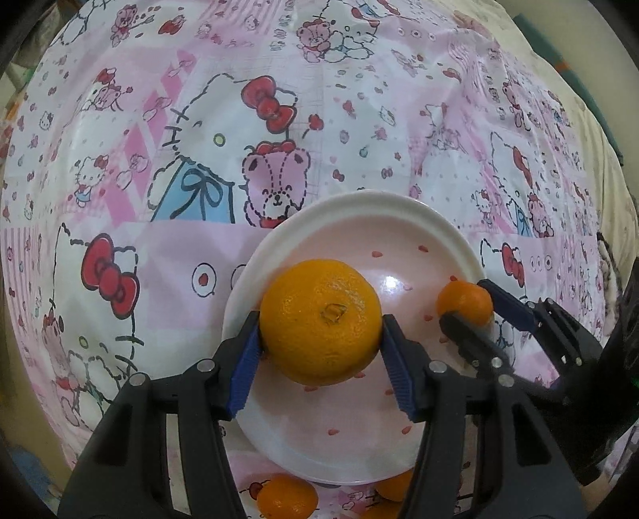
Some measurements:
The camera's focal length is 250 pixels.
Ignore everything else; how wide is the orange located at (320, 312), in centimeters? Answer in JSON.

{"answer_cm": 5.4}

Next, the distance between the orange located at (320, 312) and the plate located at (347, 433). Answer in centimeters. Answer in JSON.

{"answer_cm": 10.8}

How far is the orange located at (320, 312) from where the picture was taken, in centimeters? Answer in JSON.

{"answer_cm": 9.6}

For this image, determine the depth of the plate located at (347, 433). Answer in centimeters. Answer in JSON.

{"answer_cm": 13.6}

